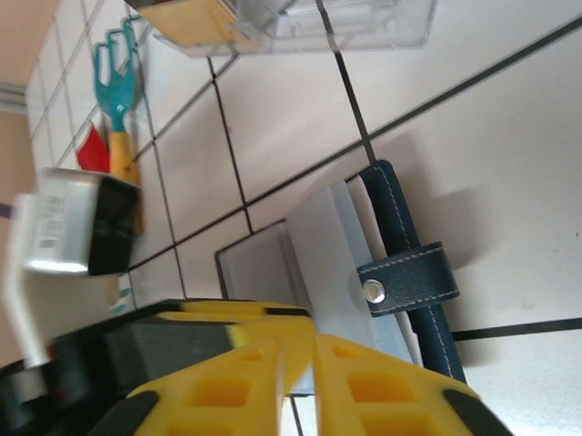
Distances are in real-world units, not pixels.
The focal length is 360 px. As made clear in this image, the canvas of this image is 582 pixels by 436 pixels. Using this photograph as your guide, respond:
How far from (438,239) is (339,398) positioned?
115 millimetres

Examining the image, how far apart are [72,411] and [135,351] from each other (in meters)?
0.027

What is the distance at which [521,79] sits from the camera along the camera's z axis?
135 millimetres

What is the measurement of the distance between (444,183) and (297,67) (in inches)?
4.36

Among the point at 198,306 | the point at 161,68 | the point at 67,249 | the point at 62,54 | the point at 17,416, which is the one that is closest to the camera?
the point at 17,416

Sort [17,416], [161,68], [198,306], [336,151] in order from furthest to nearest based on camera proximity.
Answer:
[161,68] > [336,151] > [198,306] > [17,416]

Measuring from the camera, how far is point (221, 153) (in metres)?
0.261

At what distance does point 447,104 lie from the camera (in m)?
0.154

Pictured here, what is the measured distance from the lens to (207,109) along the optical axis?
0.271 metres

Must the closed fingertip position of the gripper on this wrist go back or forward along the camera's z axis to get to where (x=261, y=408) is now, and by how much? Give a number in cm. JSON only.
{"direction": "back", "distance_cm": 3.4}

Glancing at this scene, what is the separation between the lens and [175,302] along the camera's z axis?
16.9 centimetres

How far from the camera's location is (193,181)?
287 mm

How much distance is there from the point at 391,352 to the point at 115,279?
0.275 metres

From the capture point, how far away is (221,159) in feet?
0.857

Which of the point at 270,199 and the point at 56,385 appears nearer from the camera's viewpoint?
the point at 56,385

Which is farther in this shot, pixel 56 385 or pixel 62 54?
pixel 62 54

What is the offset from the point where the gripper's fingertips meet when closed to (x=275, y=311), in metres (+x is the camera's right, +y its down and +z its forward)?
(-0.009, 0.006, 0.070)

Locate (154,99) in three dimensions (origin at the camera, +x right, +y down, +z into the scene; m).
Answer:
(-0.124, -0.111, 0.325)

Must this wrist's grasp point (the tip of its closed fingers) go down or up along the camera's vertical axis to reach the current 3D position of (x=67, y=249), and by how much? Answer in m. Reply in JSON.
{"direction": "up", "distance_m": 0.024}

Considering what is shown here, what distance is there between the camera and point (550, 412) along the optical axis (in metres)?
0.133

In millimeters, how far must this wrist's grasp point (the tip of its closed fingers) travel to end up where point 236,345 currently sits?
38

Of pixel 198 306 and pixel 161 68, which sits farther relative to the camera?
pixel 161 68

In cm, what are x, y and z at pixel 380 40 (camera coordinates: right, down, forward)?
(4.4, -8.8, 17.3)

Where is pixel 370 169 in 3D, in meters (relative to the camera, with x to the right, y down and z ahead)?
(0.037, -0.024, 0.165)

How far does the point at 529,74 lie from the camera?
0.133 m

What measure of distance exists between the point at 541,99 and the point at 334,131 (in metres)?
0.093

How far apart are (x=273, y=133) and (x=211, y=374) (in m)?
0.177
